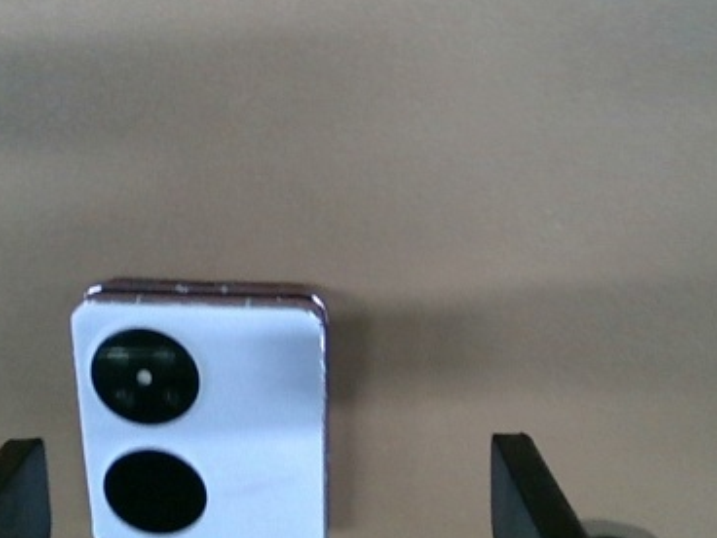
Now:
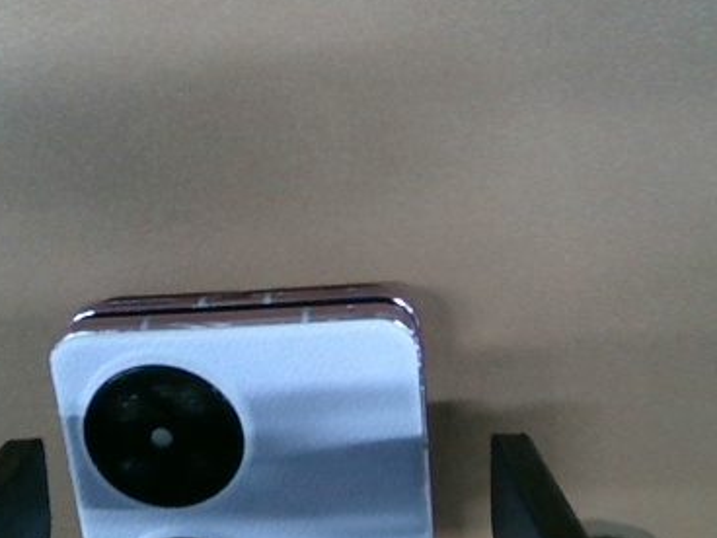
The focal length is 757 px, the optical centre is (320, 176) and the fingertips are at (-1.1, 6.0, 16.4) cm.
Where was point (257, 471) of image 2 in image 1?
[206, 409]
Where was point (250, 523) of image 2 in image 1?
[200, 443]
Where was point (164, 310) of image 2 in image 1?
[152, 291]
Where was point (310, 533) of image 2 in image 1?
[240, 455]
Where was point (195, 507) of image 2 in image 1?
[164, 426]
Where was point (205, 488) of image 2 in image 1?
[171, 413]
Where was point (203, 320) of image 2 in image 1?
[178, 300]
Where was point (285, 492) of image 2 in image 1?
[224, 426]
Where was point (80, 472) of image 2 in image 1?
[85, 397]
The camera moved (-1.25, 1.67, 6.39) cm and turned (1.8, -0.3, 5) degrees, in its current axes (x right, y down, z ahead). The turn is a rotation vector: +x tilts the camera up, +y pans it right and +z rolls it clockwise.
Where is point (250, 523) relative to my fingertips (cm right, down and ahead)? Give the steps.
Same point in image 1: (200, 443)
Lens distortion: small
With the camera's turn undone = (200, 443) rotated by (-1.8, 0.3, -5) degrees = (228, 479)
Parallax in y = 479 − 523 = -44 px
Pixels from centre = 479 − 176 = 303 px
Depth = (focal length × move down − pixels from centre × move ahead) / parallax = (757 × 1.67 − 303 × 6.39) / (-44) = (1264.19 − 1936.17) / (-44) = -671.98 / (-44) = 15.3 cm
Right of the camera = (x − centre x) × depth / focal length = (250 − 320) × 15.3 / 757 = -1.4 cm
Down from the camera = (y − centre y) × depth / focal length = (523 − 176) × 15.3 / 757 = 7.0 cm
From the fingertips = (right, down, depth) − fingertips = (-1.4, 7.0, 15.3) − (-1.1, 6.0, 16.4) = (-0.3, 1.0, -1.1) cm
Between the fingers? maybe
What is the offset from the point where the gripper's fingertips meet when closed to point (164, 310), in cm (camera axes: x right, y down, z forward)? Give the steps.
Same point in image 1: (152, 291)
Lens distortion: small
With the camera's turn undone = (152, 291) rotated by (-1.8, 0.3, -5) degrees = (167, 329)
Parallax in y = 329 − 310 = 19 px
Pixels from centre = 329 − 176 = 153 px
Depth = (focal length × move down − pixels from centre × move ahead) / parallax = (757 × 1.67 − 153 × 6.39) / 19 = (1264.19 − 977.67) / 19 = 286.52 / 19 = 15.1 cm
Right of the camera = (x − centre x) × depth / focal length = (164 − 320) × 15.1 / 757 = -3.1 cm
Down from the camera = (y − centre y) × depth / focal length = (310 − 176) × 15.1 / 757 = 2.7 cm
From the fingertips = (right, down, depth) − fingertips = (-3.1, 2.7, 15.1) − (-1.1, 6.0, 16.4) = (-2.0, -3.3, -1.3) cm
Between the fingers? no
